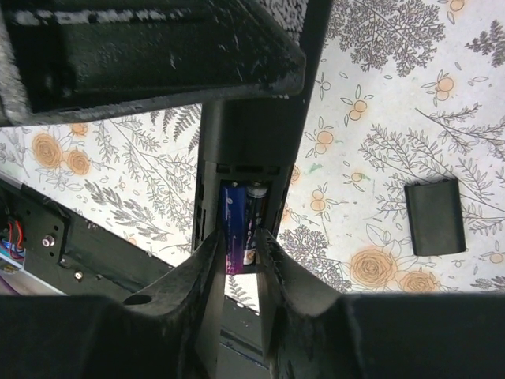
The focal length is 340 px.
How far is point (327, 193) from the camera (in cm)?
30.1
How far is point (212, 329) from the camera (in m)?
0.100
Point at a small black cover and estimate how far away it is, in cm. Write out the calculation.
Position in the image: (432, 199)
Edge pixels: (431, 184), (439, 254)
Size in pixels = √((439 − 431)² + (254 − 184)²) = 70 px
True size ≈ 6.0 cm
Depth = focal length × true size ÷ size in pixels = 340 × 6.0 ÷ 70 = 29.1 cm
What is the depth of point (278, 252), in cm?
11.1
